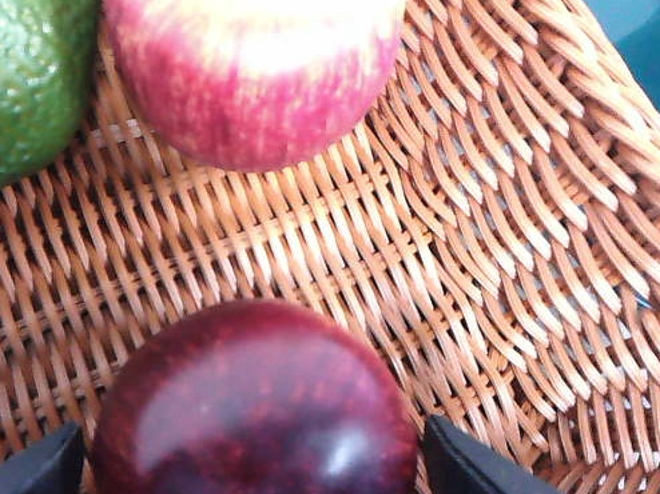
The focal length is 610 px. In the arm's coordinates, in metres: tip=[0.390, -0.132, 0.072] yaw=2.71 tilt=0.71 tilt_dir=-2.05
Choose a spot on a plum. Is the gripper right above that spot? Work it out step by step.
Plum: at (254, 458)
Where the gripper would land: (260, 436)
Gap right in the image ≈ -0.002 m
Gap up in the image ≈ -0.006 m
Image right, in the arm's axes = (cos(yaw), sin(yaw)) = (cos(2.71), sin(2.71)) = (-0.908, 0.418)
Image up, in the arm's axes = (-sin(yaw), cos(yaw)) = (-0.418, -0.908)
Move = gap right × image right + gap up × image up = -0.002 × (-0.908, 0.418) + (-0.006) × (-0.418, -0.908) = (0.004, 0.005) m
Goal = tip + move = (0.390, -0.132) + (0.004, 0.005) = (0.394, -0.127) m
Distance to move = √(0.004² + 0.005²) = 0.006 m
Lined up (within 0.02 m)? 0.006 < 0.02, so yes
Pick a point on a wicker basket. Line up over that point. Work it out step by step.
Wicker basket: at (460, 238)
Where the gripper would land: (260, 436)
Gap right in the image ≈ 0.058 m
Gap up in the image ≈ 0.058 m
Image right, in the arm's axes = (cos(yaw), sin(yaw)) = (cos(2.71), sin(2.71)) = (-0.908, 0.418)
Image up, in the arm's axes = (-sin(yaw), cos(yaw)) = (-0.418, -0.908)
Move = gap right × image right + gap up × image up = 0.058 × (-0.908, 0.418) + 0.058 × (-0.418, -0.908) = (-0.077, -0.028) m
Goal = tip + move = (0.390, -0.132) + (-0.077, -0.028) = (0.313, -0.160) m
Distance to move = √((-0.077)² + (-0.028)²) = 0.082 m
Lined up before moving (within 0.02 m)? 0.082 ≥ 0.02, so no
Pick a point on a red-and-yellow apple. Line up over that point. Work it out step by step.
Red-and-yellow apple: at (246, 62)
Where the gripper would land: (260, 436)
Gap right in the image ≈ -0.002 m
Gap up in the image ≈ 0.067 m
Image right, in the arm's axes = (cos(yaw), sin(yaw)) = (cos(2.71), sin(2.71)) = (-0.908, 0.418)
Image up, in the arm's axes = (-sin(yaw), cos(yaw)) = (-0.418, -0.908)
Move = gap right × image right + gap up × image up = -0.002 × (-0.908, 0.418) + 0.067 × (-0.418, -0.908) = (-0.026, -0.062) m
Goal = tip + move = (0.390, -0.132) + (-0.026, -0.062) = (0.364, -0.194) m
Distance to move = √((-0.026)² + (-0.062)²) = 0.067 m
Lined up before moving (within 0.02 m)? 0.067 ≥ 0.02, so no
